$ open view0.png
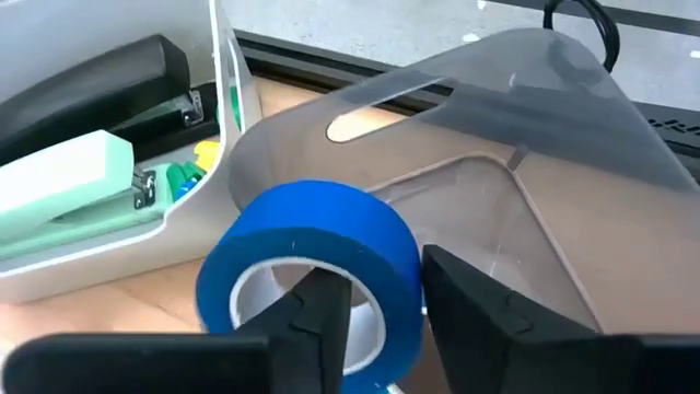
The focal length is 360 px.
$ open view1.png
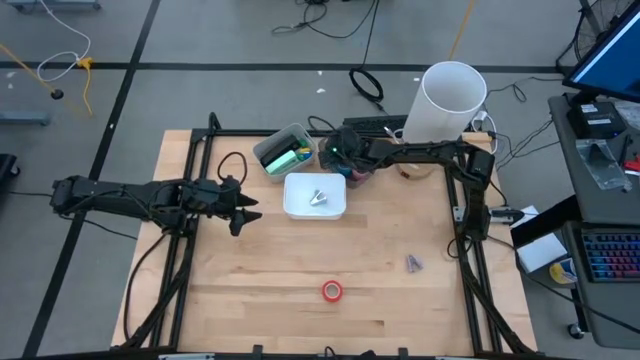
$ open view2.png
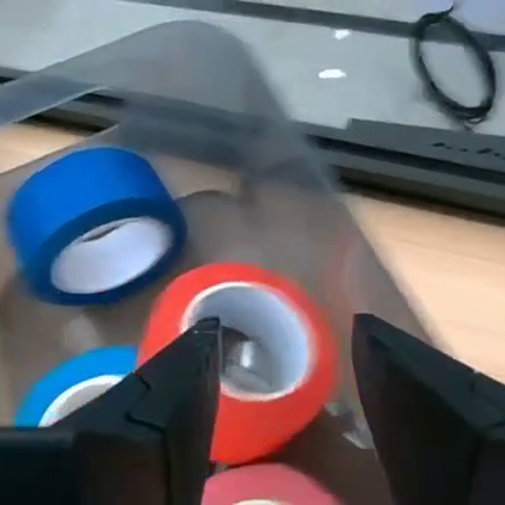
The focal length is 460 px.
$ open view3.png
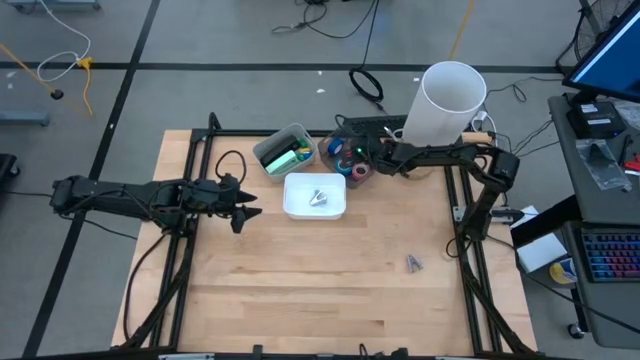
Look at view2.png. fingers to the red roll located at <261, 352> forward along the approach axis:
3.6 cm.
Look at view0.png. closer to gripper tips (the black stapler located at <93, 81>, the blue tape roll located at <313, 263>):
The blue tape roll.
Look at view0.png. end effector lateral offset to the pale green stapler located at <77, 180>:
14.2 cm to the left.
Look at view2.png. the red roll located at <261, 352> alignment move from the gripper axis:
0.3 cm to the left, 2.8 cm down.
